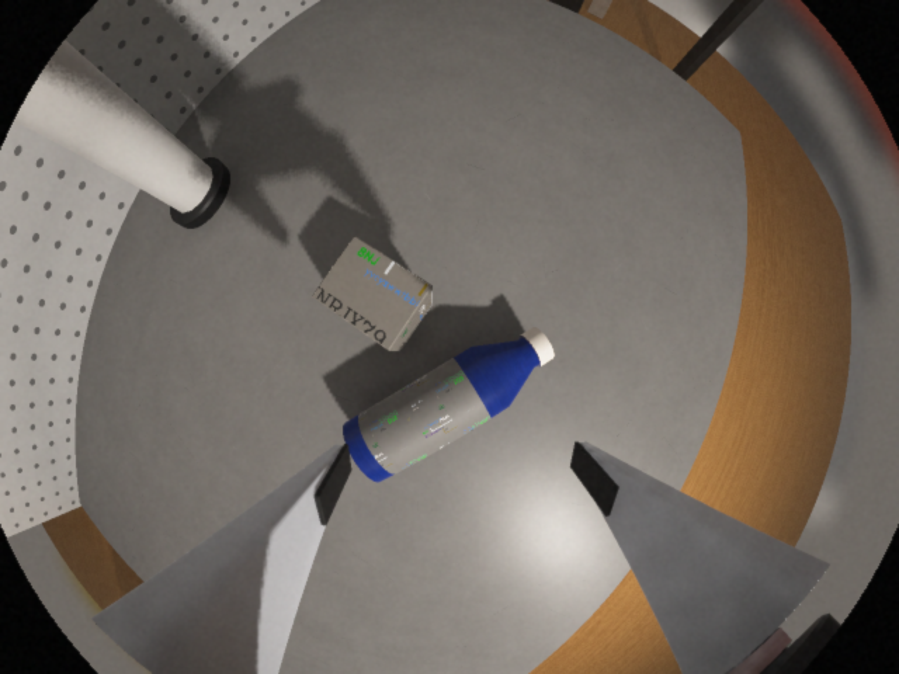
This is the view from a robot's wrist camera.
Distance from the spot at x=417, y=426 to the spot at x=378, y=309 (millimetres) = 83 millimetres
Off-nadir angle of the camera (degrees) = 4°
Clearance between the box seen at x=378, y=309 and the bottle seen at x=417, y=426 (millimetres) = 27 millimetres
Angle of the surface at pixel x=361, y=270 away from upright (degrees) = 90°
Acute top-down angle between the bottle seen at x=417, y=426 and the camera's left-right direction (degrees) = 31°
